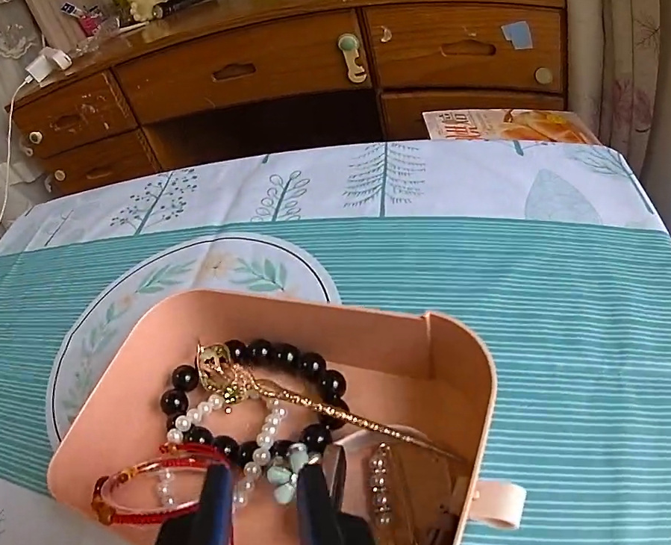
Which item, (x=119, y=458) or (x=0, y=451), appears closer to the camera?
(x=119, y=458)

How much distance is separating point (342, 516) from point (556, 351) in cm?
17.2

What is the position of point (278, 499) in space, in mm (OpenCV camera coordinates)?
(-23, 98, 179)

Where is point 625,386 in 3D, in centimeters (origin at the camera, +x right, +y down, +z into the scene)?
(15.3, 4.9, 19.7)

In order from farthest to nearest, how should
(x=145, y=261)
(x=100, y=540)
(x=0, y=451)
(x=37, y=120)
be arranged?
(x=37, y=120)
(x=145, y=261)
(x=0, y=451)
(x=100, y=540)

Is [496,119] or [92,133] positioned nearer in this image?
[496,119]

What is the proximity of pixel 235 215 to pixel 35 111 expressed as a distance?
849 mm

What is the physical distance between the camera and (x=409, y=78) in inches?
29.13

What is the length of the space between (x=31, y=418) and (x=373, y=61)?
2.370 ft

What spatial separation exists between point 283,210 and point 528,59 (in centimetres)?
58.2

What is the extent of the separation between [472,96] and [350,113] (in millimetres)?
230

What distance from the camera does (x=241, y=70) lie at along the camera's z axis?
2.549 feet

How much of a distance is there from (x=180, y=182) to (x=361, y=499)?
0.347 meters

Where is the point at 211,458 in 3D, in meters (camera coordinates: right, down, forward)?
(-0.055, 0.083, 0.188)

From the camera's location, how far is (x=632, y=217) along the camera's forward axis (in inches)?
11.17

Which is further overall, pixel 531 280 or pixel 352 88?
pixel 352 88

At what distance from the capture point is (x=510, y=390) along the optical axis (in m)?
0.209

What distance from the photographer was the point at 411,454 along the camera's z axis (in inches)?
7.33

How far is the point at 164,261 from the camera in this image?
33.2cm

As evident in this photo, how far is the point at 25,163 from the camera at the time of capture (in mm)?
1010

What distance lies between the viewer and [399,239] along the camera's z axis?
30.1 centimetres

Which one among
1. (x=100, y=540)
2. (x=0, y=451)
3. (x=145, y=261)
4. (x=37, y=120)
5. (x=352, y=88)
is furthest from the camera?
(x=37, y=120)

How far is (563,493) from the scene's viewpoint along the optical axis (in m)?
0.167
